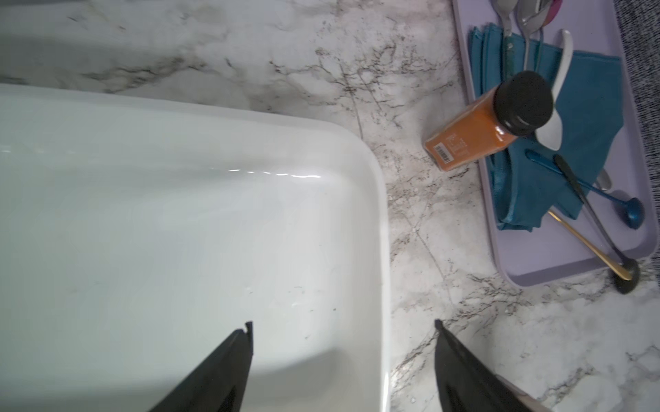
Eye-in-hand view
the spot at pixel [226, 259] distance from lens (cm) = 20.8
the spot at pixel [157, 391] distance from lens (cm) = 19.1
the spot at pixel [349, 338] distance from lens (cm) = 22.3
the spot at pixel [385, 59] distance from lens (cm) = 25.6
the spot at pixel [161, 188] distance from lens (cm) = 20.3
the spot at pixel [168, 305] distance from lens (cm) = 19.7
